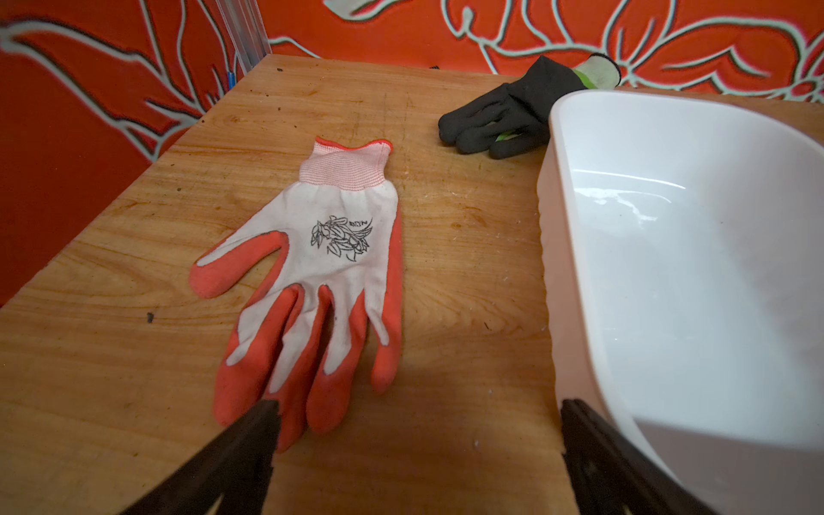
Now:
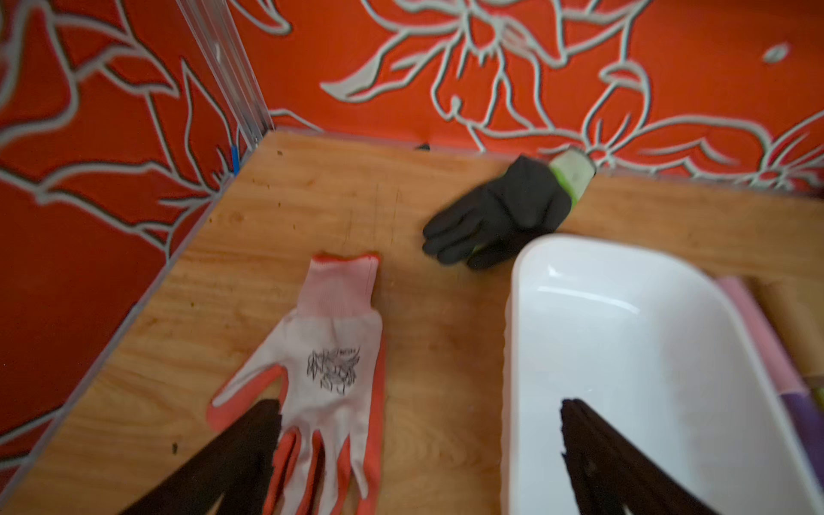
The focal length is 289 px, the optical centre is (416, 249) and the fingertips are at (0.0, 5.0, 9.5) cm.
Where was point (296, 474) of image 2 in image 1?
[299, 322]
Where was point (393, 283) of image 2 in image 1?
[407, 171]
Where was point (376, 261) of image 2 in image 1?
[388, 146]
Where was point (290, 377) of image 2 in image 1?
[291, 245]
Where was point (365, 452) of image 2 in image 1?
[383, 306]
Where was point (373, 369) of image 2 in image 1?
[389, 235]
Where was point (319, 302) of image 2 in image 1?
[324, 177]
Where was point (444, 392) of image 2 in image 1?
[473, 265]
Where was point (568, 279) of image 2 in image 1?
[604, 158]
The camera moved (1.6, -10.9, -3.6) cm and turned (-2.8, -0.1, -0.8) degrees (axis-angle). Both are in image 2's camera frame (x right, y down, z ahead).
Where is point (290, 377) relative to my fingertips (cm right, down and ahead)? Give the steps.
In image 1: (291, 245)
Lens distortion: small
With the camera's turn undone = (291, 245) rotated by (2.8, 0.1, 0.8) degrees = (292, 229)
Disparity in y = 229 - 377 = -148 px
Pixels from centre = 229 - 249 = -20 px
Depth = (focal length · move down - pixels from centre · move ahead) / disparity = (289 · (-10.9) - (-20) · (-3.6)) / (-148) = (-3150.1 - 72) / (-148) = -3222.1 / (-148) = 21.8 cm
Right of the camera ≈ -9.5 cm
Down from the camera ≈ 9.1 cm
Offset = (right, down, depth) - fingertips = (-9.5, 9.1, 21.8) - (0.0, 5.0, 9.5) = (-9.5, 4.1, 12.3) cm
Between the fingers? no
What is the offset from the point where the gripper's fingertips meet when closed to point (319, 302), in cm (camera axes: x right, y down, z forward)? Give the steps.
In image 1: (324, 177)
Lens distortion: small
With the camera's turn undone = (324, 177) rotated by (2.8, 0.1, 0.8) degrees = (324, 161)
Disparity in y = 161 - 302 = -141 px
Pixels from centre = 161 - 249 = -88 px
Depth = (focal length · move down - pixels from centre · move ahead) / disparity = (289 · (-10.9) - (-88) · (-3.6)) / (-141) = (-3150.1 - 316.8) / (-141) = -3466.9 / (-141) = 24.6 cm
Right of the camera ≈ -8.3 cm
Down from the camera ≈ 4.3 cm
Offset = (right, down, depth) - fingertips = (-8.3, 4.3, 24.6) - (0.0, 5.0, 9.5) = (-8.3, -0.7, 15.1) cm
Between the fingers? no
